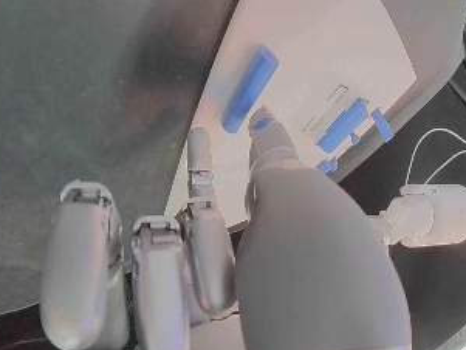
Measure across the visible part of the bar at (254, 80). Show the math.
Actual size: about 5.3 cm
Edges: (228, 132), (270, 51)
Size in pixels = sqrt((270 - 228)^2 + (132 - 51)^2) = 91 px
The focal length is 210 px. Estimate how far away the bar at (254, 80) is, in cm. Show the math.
Distance from the camera = focal length * actual size / size in pixels = 210 * 5.3 / 91 = 12.2 cm
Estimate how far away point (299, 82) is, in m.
0.156
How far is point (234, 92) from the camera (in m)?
0.131
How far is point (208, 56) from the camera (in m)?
0.105
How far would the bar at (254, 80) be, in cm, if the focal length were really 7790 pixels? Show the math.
Distance from the camera = focal length * actual size / size in pixels = 7790 * 5.3 / 91 = 453.7 cm
